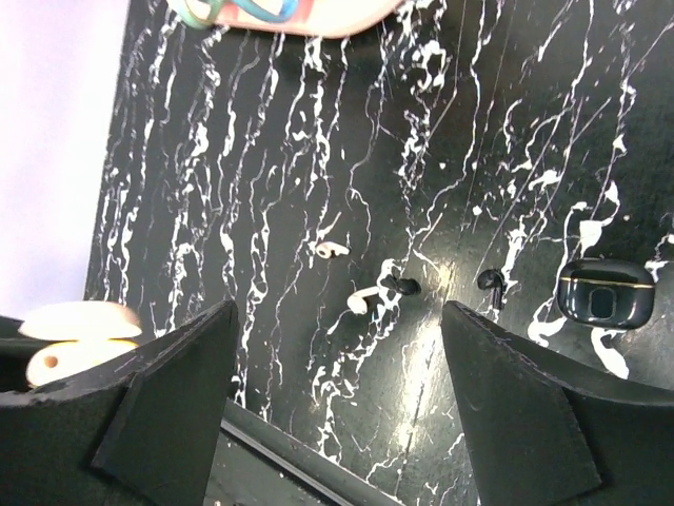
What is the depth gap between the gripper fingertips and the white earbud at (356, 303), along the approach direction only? around 0.13 m
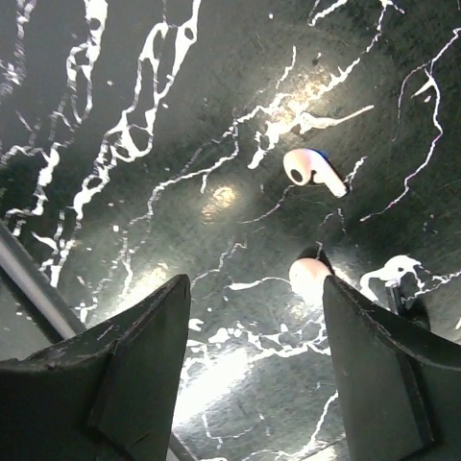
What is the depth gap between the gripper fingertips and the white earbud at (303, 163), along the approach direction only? around 0.05 m
